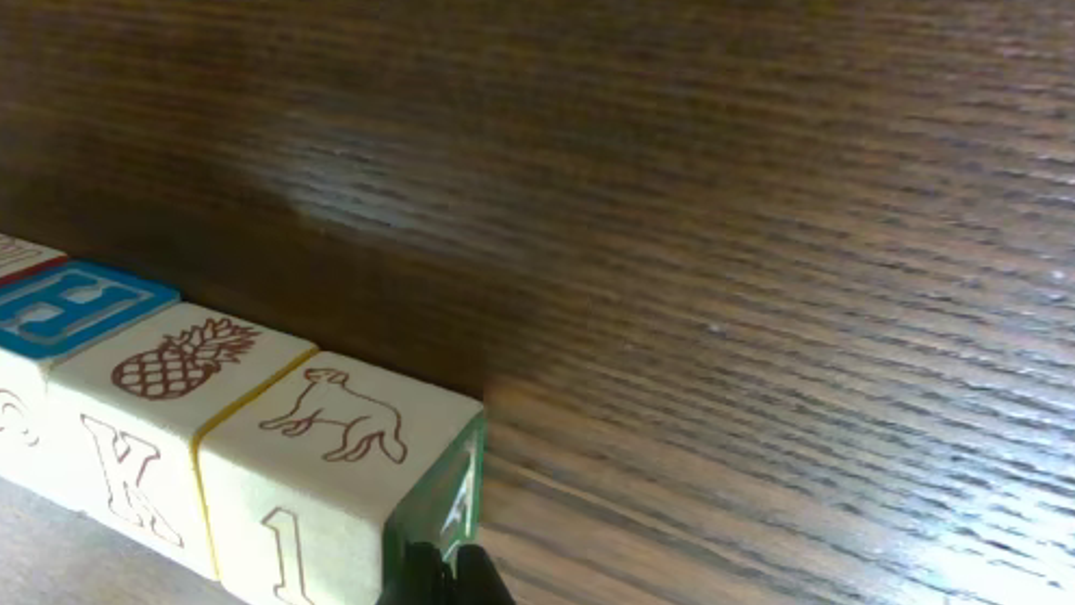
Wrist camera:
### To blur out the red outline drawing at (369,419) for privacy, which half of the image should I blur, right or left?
Left

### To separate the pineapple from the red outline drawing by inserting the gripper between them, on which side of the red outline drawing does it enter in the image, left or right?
Left

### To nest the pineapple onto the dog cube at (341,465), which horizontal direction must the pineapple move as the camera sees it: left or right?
Right

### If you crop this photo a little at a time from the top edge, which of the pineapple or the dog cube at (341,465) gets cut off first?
The pineapple

